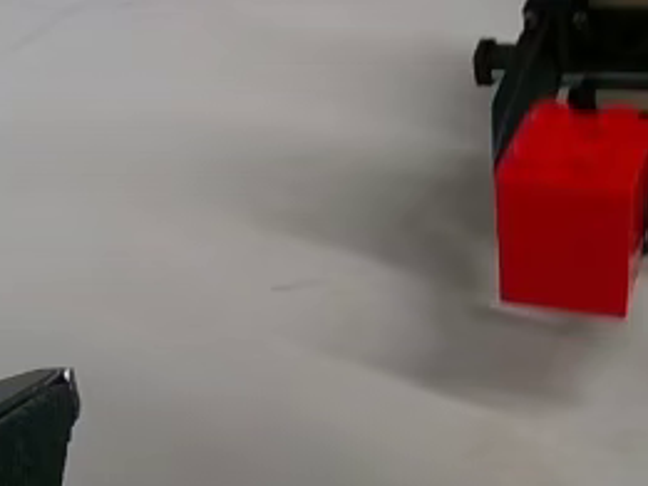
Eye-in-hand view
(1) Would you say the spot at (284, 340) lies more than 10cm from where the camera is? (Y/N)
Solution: Y.
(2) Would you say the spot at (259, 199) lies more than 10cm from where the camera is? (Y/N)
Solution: Y.
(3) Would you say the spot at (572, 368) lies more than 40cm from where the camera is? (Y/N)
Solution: N.
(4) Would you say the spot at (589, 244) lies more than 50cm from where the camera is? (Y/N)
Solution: N.
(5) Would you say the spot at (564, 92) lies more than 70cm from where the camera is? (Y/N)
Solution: N.
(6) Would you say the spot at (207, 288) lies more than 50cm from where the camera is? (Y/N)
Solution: N.
